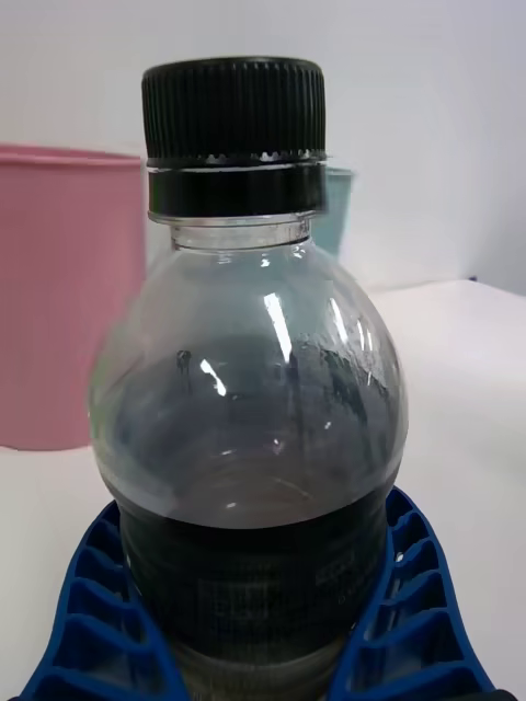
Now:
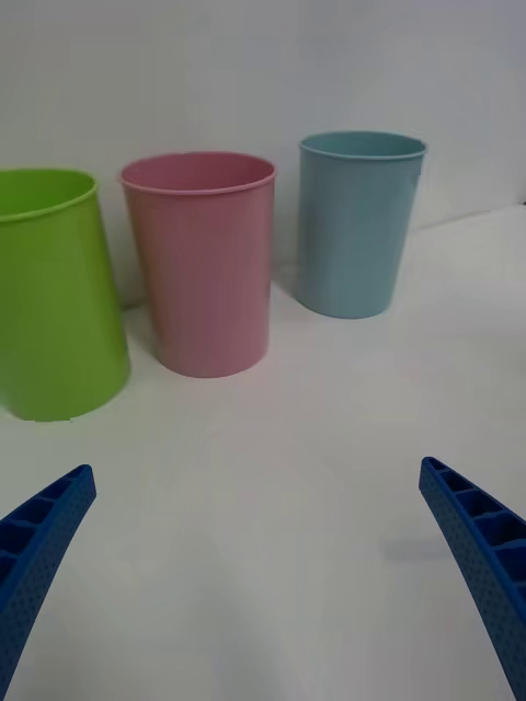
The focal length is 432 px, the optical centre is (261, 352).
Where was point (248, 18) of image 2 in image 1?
[149, 12]
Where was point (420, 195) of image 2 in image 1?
[361, 254]
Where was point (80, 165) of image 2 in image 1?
out of view
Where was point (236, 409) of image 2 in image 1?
[61, 499]
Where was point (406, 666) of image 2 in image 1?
out of view
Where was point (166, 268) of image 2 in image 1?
out of view
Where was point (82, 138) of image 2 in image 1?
out of view
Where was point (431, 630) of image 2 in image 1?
out of view
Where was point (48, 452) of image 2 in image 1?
out of view
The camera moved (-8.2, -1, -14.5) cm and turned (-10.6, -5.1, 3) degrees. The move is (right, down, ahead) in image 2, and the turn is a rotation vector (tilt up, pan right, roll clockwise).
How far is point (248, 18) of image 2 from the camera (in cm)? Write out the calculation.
In image 1: (149, 12)
Lens distortion: too large to triangulate
Depth ≈ 51.9 cm
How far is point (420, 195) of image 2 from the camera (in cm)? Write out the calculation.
In image 1: (361, 254)
Lens distortion: small
With the camera's turn undone = (361, 254) rotated by (10.6, 5.1, -3) degrees = (402, 155)
Disparity in y = 155 - 195 = -40 px
Pixels from centre = 155 - 352 = -197 px
Depth = (focal length · move down - pixels from centre · move ahead) / disparity = (432 · (-1) - (-197) · (-14.5)) / (-40) = (-432 - 2856.5) / (-40) = -3288.5 / (-40) = 82.2 cm
